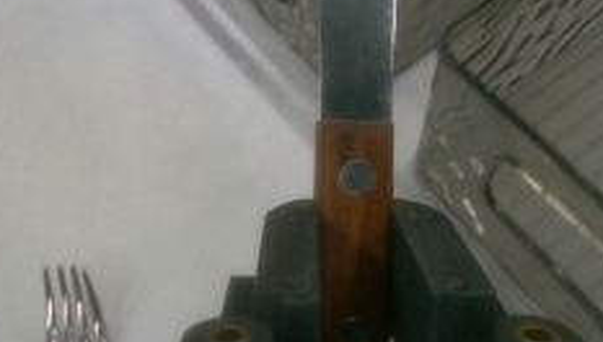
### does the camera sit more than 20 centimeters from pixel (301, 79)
Yes

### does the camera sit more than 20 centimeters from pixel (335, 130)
No

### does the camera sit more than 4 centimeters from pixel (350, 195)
Yes

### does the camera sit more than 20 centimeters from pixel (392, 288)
No

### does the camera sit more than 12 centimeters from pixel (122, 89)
Yes

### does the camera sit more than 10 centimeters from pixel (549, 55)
Yes

